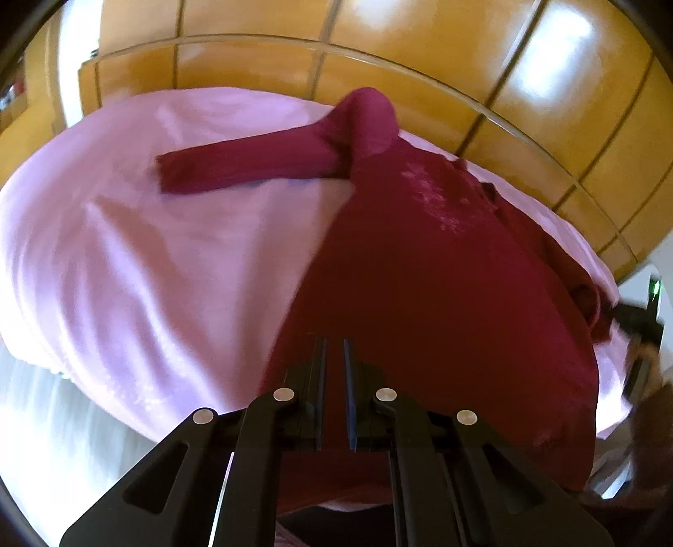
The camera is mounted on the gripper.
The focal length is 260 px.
From where the picture was taken, the pink sheet at pixel x=147, y=261 is about 0.186 metres away.
Measured from the camera, the spot at x=300, y=296 is 0.187 metres away.
The depth of the spot at x=141, y=282 is 0.174 metres.
Between the spot at x=516, y=205 and the spot at x=256, y=206, the nearer to the camera turns out to be the spot at x=256, y=206.
